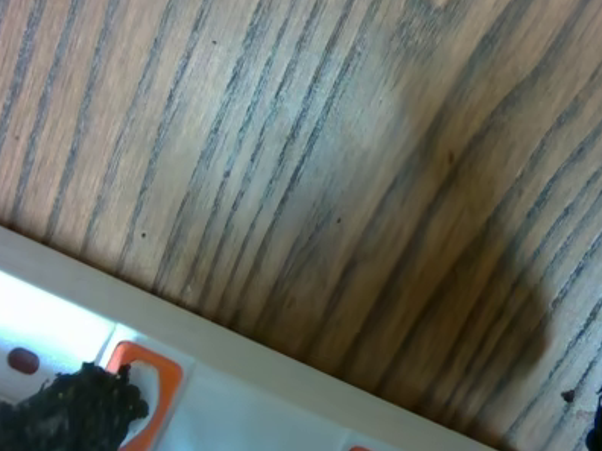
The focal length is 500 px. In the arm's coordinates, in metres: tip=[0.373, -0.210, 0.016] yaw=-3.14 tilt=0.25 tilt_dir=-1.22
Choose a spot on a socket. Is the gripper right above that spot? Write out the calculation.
Socket: at (263, 407)
Going straight down, the gripper lands at: (374, 338)
Error right in the image ≈ -0.022 m
Error up in the image ≈ -0.008 m
Image right, in the arm's axes = (cos(yaw), sin(yaw)) = (cos(-3.14), sin(-3.14)) = (-1.000, -0.002)
Image up, in the arm's axes = (-sin(yaw), cos(yaw)) = (0.002, -1.000)
Move = error right × image right + error up × image up = -0.022 × (-1.000, -0.002) + (-0.008) × (0.002, -1.000) = (0.022, 0.008) m
Target = tip + move = (0.373, -0.210) + (0.022, 0.008) = (0.395, -0.202) m
Length of the move = √(0.022² + 0.008²) = 0.023 m
Lined up (within 0.02 m)? 0.023 ≥ 0.02, so no
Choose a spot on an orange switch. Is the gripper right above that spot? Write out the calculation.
Orange switch: at (166, 375)
Going straight down, the gripper lands at: (374, 338)
Error right in the image ≈ -0.043 m
Error up in the image ≈ -0.002 m
Image right, in the arm's axes = (cos(yaw), sin(yaw)) = (cos(-3.14), sin(-3.14)) = (-1.000, -0.002)
Image up, in the arm's axes = (-sin(yaw), cos(yaw)) = (0.002, -1.000)
Move = error right × image right + error up × image up = -0.043 × (-1.000, -0.002) + (-0.002) × (0.002, -1.000) = (0.043, 0.002) m
Target = tip + move = (0.373, -0.210) + (0.043, 0.002) = (0.416, -0.208) m
Length of the move = √(0.043² + 0.002²) = 0.043 m
Lined up (within 0.02 m)? 0.043 ≥ 0.02, so no
